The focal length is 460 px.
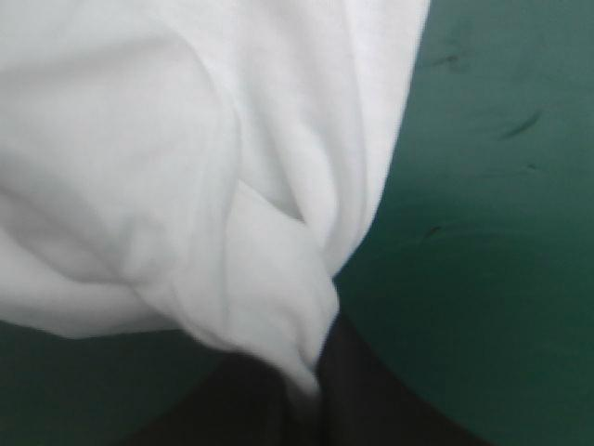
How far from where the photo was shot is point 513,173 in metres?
0.10

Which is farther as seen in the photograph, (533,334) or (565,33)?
(533,334)

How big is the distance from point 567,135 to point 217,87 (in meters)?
0.08

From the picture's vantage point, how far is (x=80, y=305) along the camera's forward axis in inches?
4.61

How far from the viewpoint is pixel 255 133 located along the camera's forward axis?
0.11m

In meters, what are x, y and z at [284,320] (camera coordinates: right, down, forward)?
(-0.003, 0.026, 0.099)

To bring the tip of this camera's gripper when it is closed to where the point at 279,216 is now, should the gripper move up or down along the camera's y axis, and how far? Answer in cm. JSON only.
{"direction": "up", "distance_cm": 2.9}

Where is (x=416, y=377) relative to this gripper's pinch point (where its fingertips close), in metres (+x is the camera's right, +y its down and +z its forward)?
(0.031, 0.015, 0.000)

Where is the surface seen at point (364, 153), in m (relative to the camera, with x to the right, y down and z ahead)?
(0.016, -0.011, 0.104)

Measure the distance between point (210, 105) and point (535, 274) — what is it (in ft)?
0.29

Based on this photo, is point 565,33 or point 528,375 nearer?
point 565,33

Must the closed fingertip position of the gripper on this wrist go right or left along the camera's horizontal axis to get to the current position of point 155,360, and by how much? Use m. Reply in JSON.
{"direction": "left", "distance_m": 0.040}

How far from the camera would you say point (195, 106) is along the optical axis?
0.349 ft

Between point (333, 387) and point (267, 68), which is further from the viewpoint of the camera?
point (267, 68)

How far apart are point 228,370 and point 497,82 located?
0.08m

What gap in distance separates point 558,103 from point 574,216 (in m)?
0.03

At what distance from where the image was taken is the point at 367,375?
3.11 inches

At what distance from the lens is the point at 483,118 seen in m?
0.10

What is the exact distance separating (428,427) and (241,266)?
0.06 m

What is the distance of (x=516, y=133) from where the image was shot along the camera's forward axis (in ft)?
0.33

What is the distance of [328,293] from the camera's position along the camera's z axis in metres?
0.11

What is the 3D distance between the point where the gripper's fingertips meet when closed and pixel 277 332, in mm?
30

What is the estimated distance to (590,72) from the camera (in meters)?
0.10

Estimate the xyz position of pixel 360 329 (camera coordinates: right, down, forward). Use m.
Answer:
(0.017, 0.033, 0.118)

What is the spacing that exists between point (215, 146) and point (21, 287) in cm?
6.0
